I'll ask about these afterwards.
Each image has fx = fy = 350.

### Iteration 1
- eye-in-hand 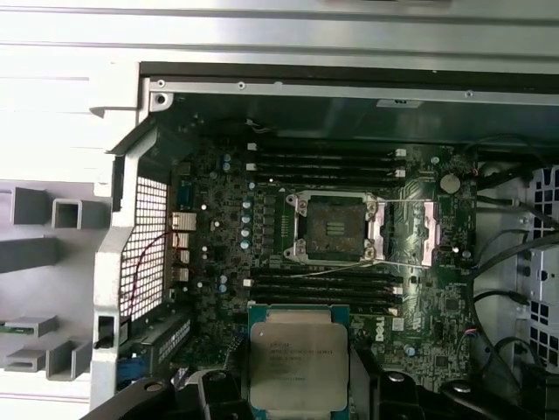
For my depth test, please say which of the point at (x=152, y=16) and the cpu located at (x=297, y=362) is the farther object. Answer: The point at (x=152, y=16)
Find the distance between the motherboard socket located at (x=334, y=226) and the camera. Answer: 355 millimetres
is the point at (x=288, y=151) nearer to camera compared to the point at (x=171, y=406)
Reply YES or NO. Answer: NO
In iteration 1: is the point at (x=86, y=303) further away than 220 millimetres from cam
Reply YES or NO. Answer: YES
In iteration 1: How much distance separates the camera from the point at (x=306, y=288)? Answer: 355 millimetres

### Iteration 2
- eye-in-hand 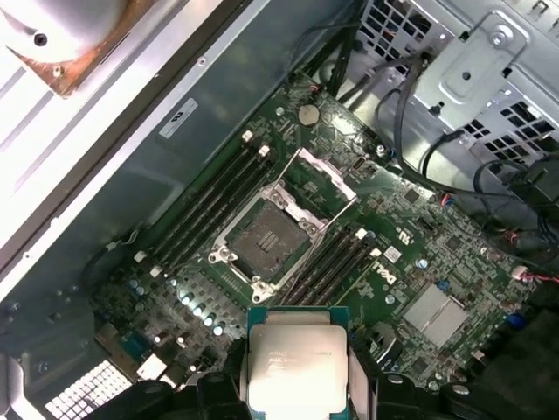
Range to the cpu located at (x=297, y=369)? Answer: 149 millimetres
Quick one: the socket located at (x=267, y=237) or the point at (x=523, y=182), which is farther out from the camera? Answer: The socket located at (x=267, y=237)
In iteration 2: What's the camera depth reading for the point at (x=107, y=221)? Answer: 243 millimetres
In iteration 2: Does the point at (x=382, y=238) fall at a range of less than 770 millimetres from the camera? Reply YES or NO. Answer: YES
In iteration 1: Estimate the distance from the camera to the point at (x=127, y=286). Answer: 235 millimetres
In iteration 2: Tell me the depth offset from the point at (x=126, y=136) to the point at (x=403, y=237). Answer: 144 millimetres
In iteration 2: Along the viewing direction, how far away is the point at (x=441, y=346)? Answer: 311 millimetres
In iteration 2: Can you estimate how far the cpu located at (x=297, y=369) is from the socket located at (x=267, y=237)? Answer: 182 millimetres
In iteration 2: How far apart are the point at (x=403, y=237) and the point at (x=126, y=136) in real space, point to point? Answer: 251 millimetres
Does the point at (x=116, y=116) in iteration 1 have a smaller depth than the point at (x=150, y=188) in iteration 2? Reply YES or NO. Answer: YES
